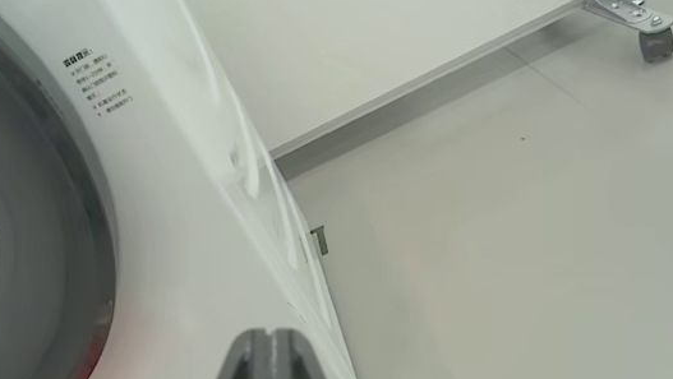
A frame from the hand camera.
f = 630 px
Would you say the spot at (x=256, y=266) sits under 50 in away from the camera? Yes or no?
yes

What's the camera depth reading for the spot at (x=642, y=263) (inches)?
25.8 in

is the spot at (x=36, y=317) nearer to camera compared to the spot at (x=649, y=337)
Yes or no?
yes

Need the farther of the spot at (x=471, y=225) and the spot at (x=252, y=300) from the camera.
the spot at (x=471, y=225)

